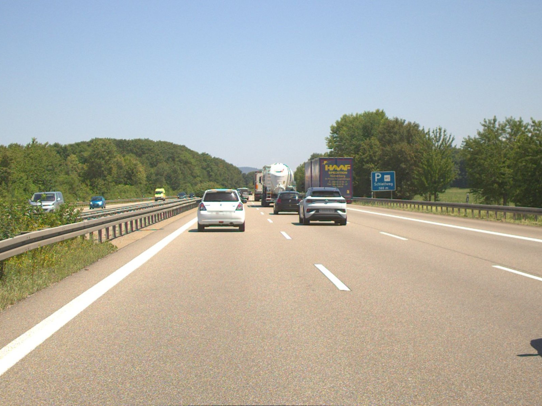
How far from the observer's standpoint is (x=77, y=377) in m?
9.41

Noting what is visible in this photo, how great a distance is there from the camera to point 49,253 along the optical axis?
67.5 ft

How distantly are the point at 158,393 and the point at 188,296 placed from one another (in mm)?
7686

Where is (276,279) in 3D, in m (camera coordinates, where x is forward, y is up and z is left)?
(19.41, -1.28, -0.09)

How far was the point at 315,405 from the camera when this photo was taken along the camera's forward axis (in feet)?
26.8

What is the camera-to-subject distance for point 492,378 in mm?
9404

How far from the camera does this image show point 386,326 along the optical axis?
1293cm

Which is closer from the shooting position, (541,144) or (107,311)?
(107,311)

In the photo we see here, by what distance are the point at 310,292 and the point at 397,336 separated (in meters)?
5.07

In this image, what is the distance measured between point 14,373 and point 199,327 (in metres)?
3.43

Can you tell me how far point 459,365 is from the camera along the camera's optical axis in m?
10.1

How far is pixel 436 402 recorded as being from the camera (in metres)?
8.35

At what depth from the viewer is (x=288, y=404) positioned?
827 cm

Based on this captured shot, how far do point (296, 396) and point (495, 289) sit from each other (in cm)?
985

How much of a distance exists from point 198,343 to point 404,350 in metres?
2.04

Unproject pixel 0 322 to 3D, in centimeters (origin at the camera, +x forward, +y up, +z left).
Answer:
(1304, -134, 305)

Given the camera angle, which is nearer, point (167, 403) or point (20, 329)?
point (167, 403)

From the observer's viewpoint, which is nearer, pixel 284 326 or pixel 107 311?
pixel 284 326

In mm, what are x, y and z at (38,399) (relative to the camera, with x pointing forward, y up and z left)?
(8334, -1409, 1677)

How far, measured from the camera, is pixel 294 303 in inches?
611

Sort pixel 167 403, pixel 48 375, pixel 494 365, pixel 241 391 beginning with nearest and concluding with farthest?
pixel 167 403
pixel 241 391
pixel 48 375
pixel 494 365

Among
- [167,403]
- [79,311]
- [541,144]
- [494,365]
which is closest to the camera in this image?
[167,403]

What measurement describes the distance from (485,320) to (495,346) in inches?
87.8
